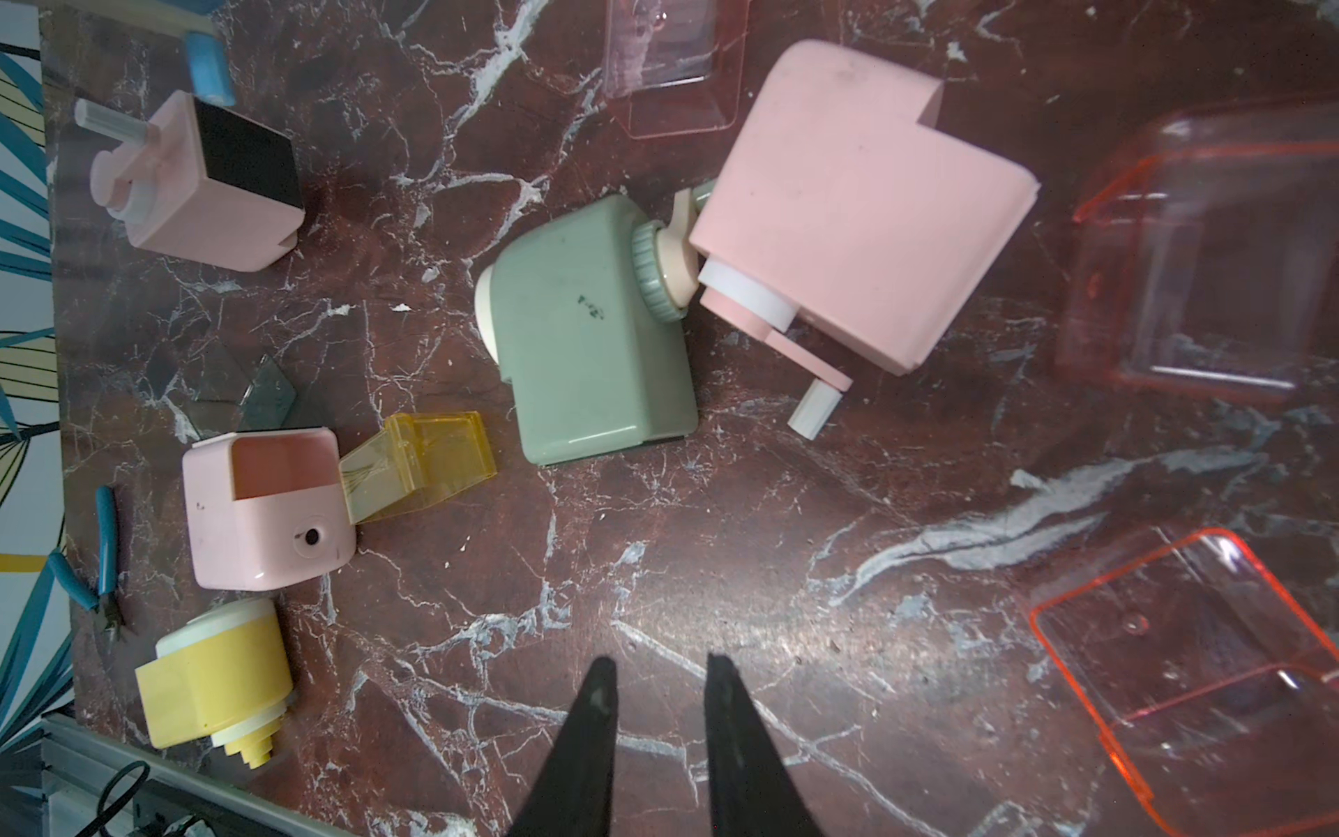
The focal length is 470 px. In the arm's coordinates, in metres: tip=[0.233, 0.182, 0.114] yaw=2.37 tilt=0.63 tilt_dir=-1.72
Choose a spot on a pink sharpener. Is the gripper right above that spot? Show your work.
Pink sharpener: at (268, 507)
Where the gripper would land: (761, 556)
Gap right in the image ~ -0.242 m
Gap up in the image ~ 0.009 m
Image right, in the arm's axes = (cos(yaw), sin(yaw)) = (cos(2.37), sin(2.37)) = (-0.717, 0.697)
Image up, in the arm's axes = (-sin(yaw), cos(yaw)) = (-0.697, -0.717)
Move = gap right * image right + gap up * image up = -0.242 * (-0.717, 0.697) + 0.009 * (-0.697, -0.717) = (0.167, -0.175) m
Target = tip + move = (0.233, 0.182) + (0.167, -0.175) = (0.400, 0.007) m
Distance to move = sqrt(0.167**2 + (-0.175)**2) = 0.242 m
Lined up (within 0.02 m)? 0.242 >= 0.02, so no
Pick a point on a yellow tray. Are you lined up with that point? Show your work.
Yellow tray: at (420, 464)
Where the gripper would land: (761, 556)
Gap right in the image ~ -0.138 m
Gap up in the image ~ 0.033 m
Image right, in the arm's axes = (cos(yaw), sin(yaw)) = (cos(2.37), sin(2.37)) = (-0.717, 0.697)
Image up, in the arm's axes = (-sin(yaw), cos(yaw)) = (-0.697, -0.717)
Move = gap right * image right + gap up * image up = -0.138 * (-0.717, 0.697) + 0.033 * (-0.697, -0.717) = (0.076, -0.120) m
Target = tip + move = (0.233, 0.182) + (0.076, -0.120) = (0.309, 0.062) m
Distance to move = sqrt(0.076**2 + (-0.120)**2) = 0.142 m
Lined up (within 0.02 m)? 0.142 >= 0.02, so no
